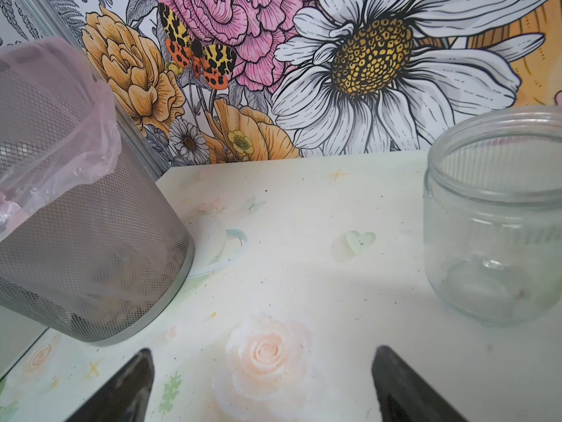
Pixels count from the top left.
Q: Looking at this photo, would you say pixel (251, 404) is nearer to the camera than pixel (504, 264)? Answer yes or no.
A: No
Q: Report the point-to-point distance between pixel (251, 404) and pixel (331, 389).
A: 73 millimetres
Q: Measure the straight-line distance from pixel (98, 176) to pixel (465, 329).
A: 354 millimetres
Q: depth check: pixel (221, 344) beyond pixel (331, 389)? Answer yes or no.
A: Yes
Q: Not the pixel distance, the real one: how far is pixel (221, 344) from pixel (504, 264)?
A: 251 millimetres
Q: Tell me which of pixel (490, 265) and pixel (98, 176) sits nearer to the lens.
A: Pixel (490, 265)
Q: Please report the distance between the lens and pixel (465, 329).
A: 209 millimetres
